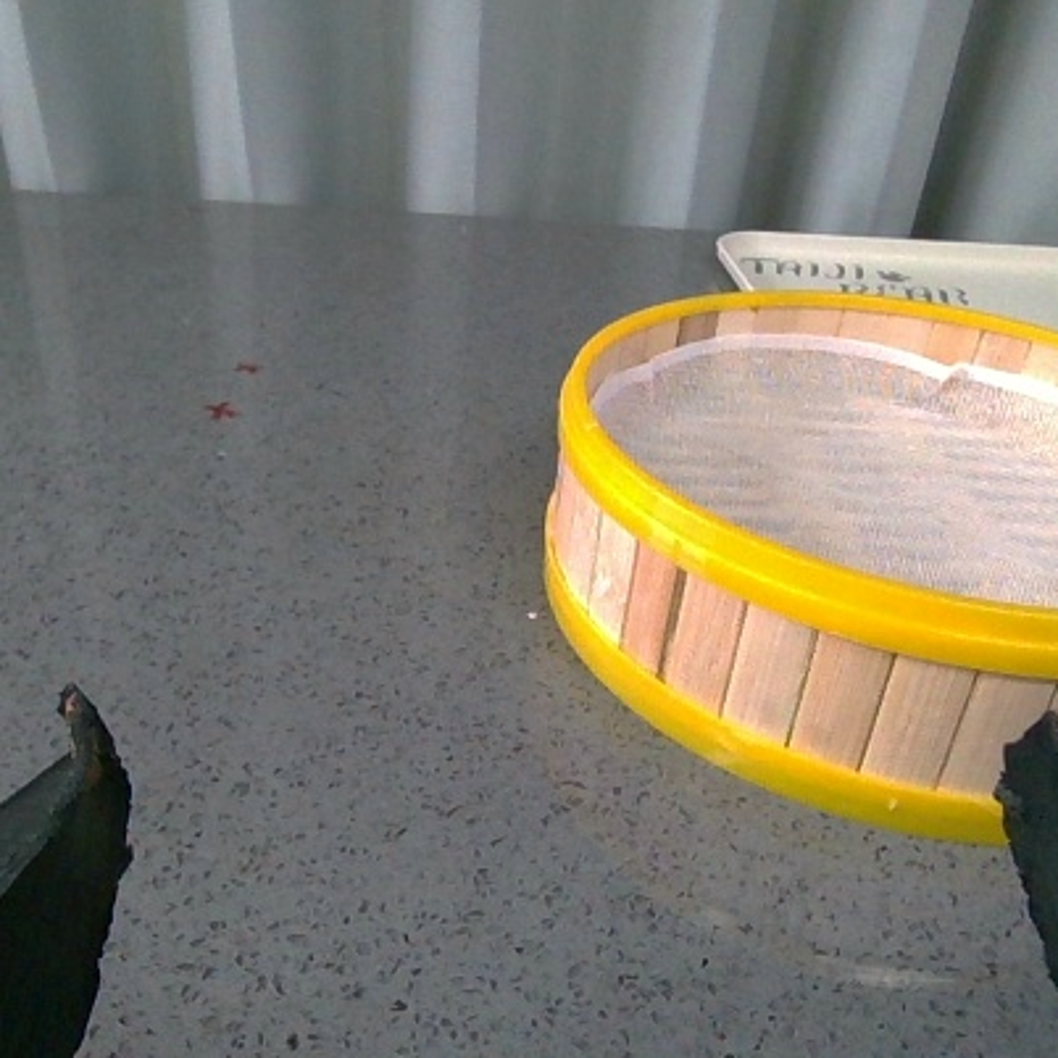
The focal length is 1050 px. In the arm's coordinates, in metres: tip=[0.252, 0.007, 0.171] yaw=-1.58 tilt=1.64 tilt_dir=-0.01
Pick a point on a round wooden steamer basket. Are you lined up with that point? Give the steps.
Round wooden steamer basket: at (885, 669)
Spot straight below the gripper: below the image
Error right in the image ≈ 0.090 m
Error up in the image ≈ 0.121 m
Image right, in the arm's axes = (cos(yaw), sin(yaw)) = (cos(-1.58), sin(-1.58)) = (-0.009, -1.000)
Image up, in the arm's axes = (-sin(yaw), cos(yaw)) = (1.000, -0.009)
Move = error right × image right + error up × image up = 0.090 × (-0.009, -1.000) + 0.121 × (1.000, -0.009) = (0.120, -0.091) m
Goal = tip + move = (0.252, 0.007) + (0.120, -0.091) = (0.372, -0.084) m
Distance to move = √(0.120² + (-0.091)²) = 0.151 m
Lined up (within 0.02 m)? 0.151 ≥ 0.02, so no
